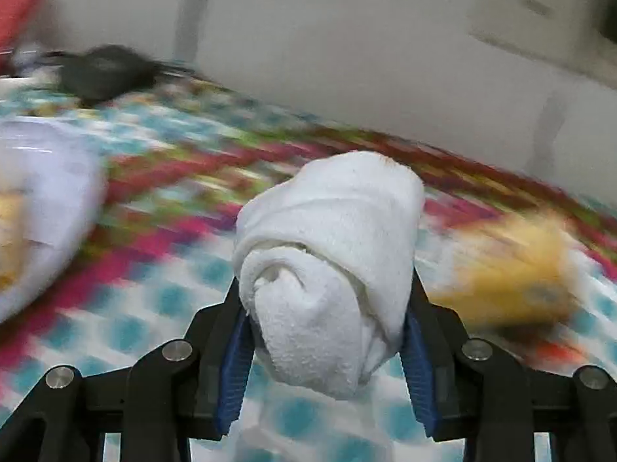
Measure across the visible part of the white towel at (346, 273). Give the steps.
Physical size ≈ 4.4 cm
Opposite edges: (234, 256), (410, 283)
Size in the image = sqrt((410 - 234)^2 + (283 - 256)^2) = 178 px
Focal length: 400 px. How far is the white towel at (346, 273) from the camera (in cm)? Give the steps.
Distance = focal length * physical size / size in the image = 400 * 4.4 / 178 = 9.9 cm
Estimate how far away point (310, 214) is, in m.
0.097
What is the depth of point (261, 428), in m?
0.160
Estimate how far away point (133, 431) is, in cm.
5.2
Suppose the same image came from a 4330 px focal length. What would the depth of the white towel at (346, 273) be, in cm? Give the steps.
Distance = focal length * physical size / size in the image = 4330 * 4.4 / 178 = 107.0 cm
